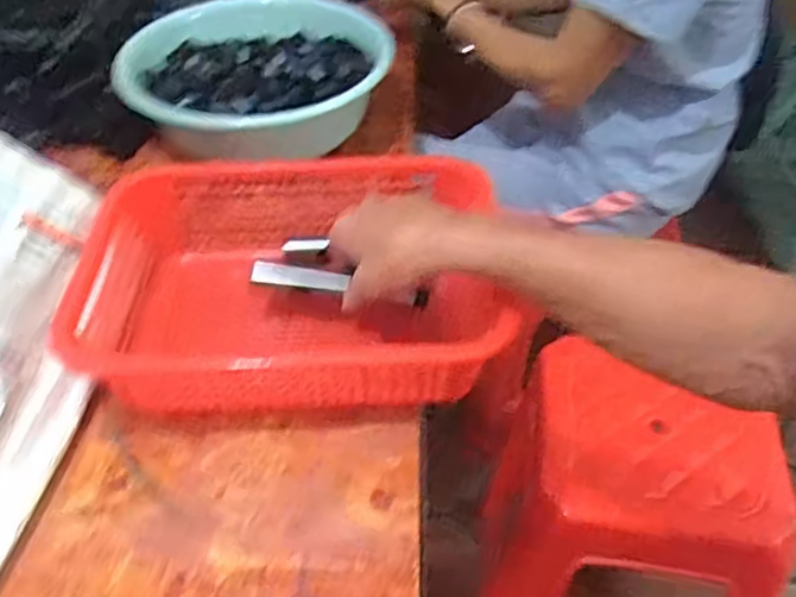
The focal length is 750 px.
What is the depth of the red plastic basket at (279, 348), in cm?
62.9
